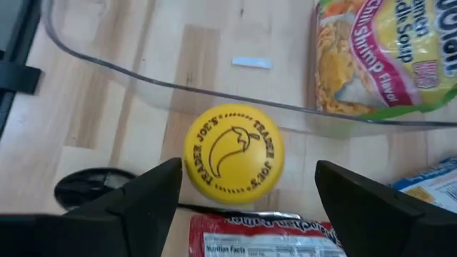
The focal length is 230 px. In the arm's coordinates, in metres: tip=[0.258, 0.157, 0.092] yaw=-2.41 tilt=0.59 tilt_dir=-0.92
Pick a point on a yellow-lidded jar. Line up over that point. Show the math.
Yellow-lidded jar: pixel (233, 153)
Going straight down, the gripper lands at: (250, 168)
Offset right in the picture ≈ -0.008 m
Offset up in the picture ≈ 0.006 m
Picture right, in the arm's axes = (cos(yaw), sin(yaw)) = (cos(-2.41), sin(-2.41)) = (-0.744, -0.668)
Picture up, in the arm's axes = (-sin(yaw), cos(yaw)) = (0.668, -0.744)
Move = offset right × picture right + offset up × picture up = -0.008 × (-0.744, -0.668) + 0.006 × (0.668, -0.744) = (0.010, 0.001) m
Target = tip + move = (0.258, 0.157) + (0.010, 0.001) = (0.268, 0.158) m
Distance to move = √(0.010² + 0.001²) = 0.010 m
Lined up before the move (within 0.02 m)? 0.010 < 0.02, so yes
